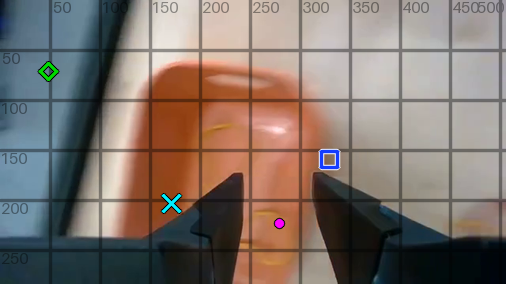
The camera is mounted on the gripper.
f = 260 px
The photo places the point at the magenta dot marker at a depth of 17.7 centimeters.
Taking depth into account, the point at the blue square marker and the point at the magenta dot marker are 5.6 centimeters apart.
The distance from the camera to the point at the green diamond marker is 25.0 centimeters.
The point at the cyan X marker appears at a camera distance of 18.7 centimeters.
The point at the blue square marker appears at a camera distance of 16.9 centimeters.
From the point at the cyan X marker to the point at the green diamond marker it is 19.4 centimeters.
